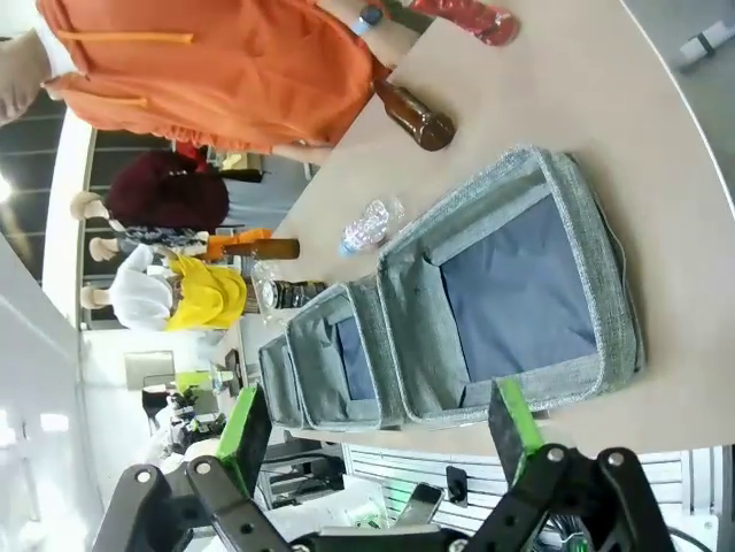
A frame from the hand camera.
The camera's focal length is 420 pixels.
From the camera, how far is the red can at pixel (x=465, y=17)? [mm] Depth: 380 millimetres.
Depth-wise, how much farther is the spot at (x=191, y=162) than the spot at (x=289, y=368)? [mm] 1046 millimetres behind.
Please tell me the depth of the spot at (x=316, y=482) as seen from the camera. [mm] About 2508 millimetres from the camera.
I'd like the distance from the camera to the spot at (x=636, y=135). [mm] About 302 millimetres.
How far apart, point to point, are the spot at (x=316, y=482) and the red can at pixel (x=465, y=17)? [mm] Around 2691 millimetres.
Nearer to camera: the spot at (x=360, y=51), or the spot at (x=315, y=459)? That would be the spot at (x=360, y=51).
